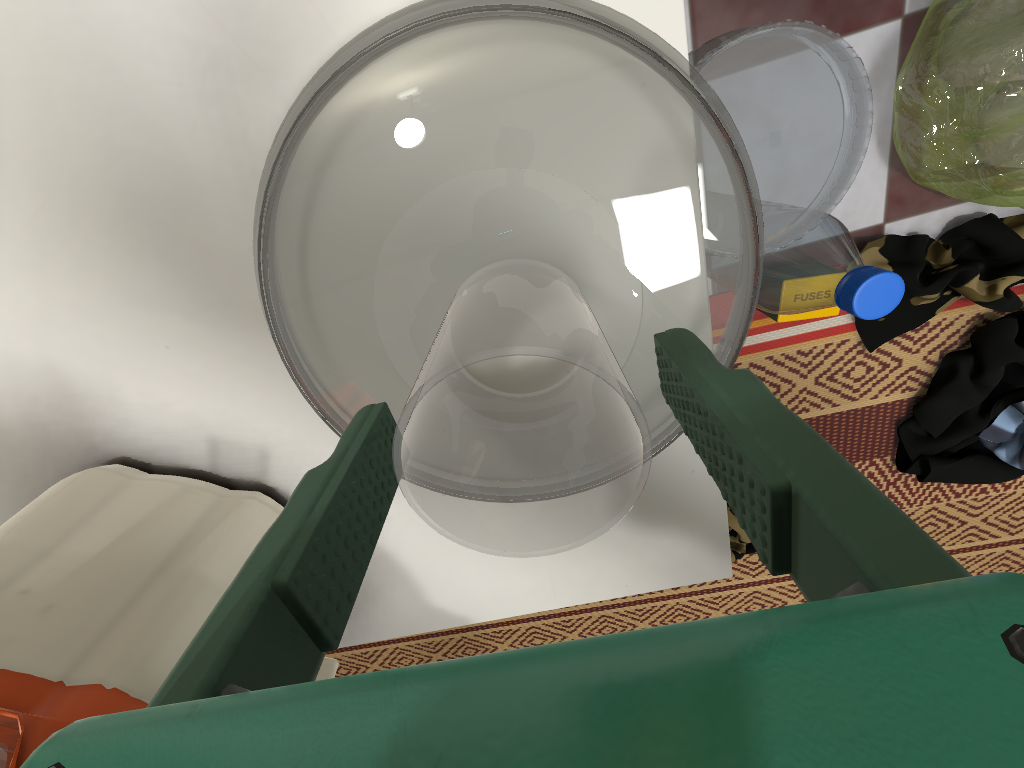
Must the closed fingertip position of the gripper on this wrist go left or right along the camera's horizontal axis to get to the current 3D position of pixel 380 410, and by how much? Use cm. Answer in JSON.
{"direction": "left", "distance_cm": 4.5}

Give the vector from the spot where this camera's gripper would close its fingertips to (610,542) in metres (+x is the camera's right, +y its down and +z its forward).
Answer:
(0.055, 0.091, 0.117)

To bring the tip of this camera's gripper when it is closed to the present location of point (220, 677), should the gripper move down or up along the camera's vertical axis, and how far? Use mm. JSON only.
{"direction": "down", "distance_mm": 43}

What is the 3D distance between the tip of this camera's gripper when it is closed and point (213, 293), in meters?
0.151

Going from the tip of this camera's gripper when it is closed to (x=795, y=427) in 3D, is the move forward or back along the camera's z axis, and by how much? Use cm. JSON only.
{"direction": "back", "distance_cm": 6.6}

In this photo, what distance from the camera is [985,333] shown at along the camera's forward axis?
59.4cm

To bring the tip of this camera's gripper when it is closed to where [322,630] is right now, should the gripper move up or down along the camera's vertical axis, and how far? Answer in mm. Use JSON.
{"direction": "down", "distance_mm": 47}

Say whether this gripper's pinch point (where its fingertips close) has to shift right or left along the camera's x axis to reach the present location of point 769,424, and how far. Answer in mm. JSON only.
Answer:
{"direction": "right", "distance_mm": 44}

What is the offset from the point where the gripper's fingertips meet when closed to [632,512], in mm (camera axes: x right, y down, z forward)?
(65, 70, 106)

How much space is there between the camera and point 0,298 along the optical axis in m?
0.197

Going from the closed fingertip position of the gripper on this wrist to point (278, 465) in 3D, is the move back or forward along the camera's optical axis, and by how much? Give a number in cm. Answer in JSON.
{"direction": "forward", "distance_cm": 9.2}

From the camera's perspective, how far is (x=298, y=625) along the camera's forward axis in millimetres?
88

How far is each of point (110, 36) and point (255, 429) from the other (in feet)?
0.534

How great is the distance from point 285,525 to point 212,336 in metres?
0.149

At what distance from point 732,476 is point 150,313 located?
9.50 inches

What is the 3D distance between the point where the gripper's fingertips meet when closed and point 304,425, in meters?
0.138

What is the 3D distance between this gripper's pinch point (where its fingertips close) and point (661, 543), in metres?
0.172

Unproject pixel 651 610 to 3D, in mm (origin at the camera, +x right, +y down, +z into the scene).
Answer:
(283, 459, 894)

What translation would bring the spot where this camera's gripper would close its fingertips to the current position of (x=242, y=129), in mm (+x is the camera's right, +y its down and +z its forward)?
(-105, -99, 20)

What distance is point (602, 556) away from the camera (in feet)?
0.881
